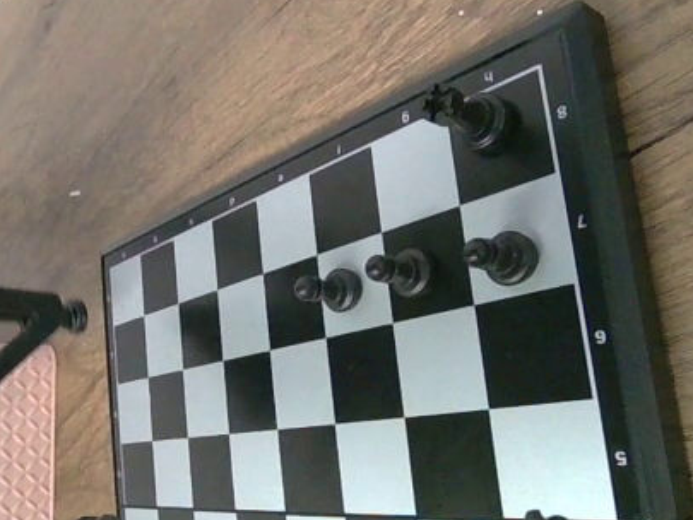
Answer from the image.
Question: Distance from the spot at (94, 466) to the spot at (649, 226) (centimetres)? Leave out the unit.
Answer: 33.9

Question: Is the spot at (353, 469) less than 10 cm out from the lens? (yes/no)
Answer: No.

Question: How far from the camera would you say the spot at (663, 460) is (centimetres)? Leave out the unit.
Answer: 16.6

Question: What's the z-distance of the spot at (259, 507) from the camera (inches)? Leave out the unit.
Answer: 10.3

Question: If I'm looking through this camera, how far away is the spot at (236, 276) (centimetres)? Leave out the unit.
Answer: 28.5

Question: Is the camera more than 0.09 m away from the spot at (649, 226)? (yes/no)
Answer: Yes.

